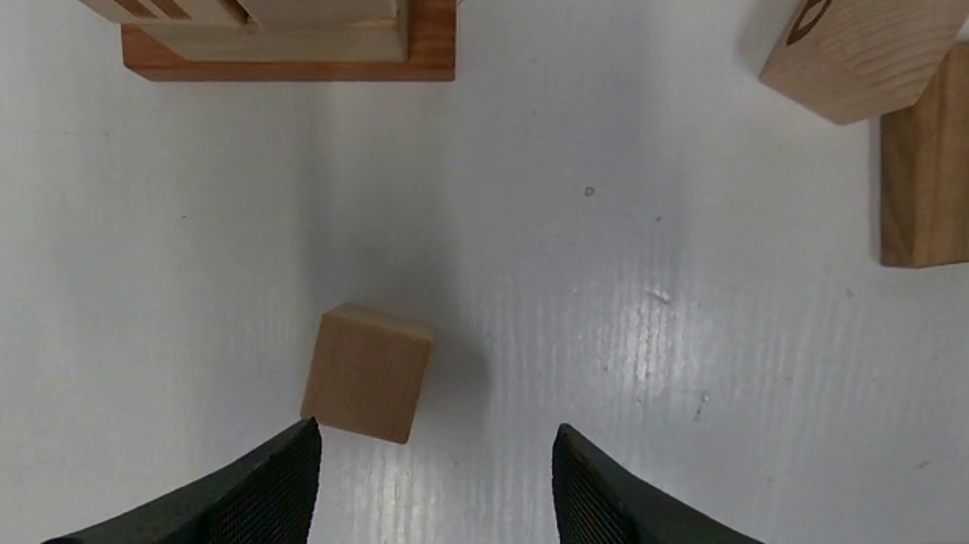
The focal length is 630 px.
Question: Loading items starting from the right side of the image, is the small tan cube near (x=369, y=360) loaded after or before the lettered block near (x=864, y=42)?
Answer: After

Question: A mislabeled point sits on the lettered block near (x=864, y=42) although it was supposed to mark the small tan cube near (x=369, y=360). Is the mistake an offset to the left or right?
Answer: Right

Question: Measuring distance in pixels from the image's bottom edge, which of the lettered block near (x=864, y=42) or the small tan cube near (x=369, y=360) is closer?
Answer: The small tan cube

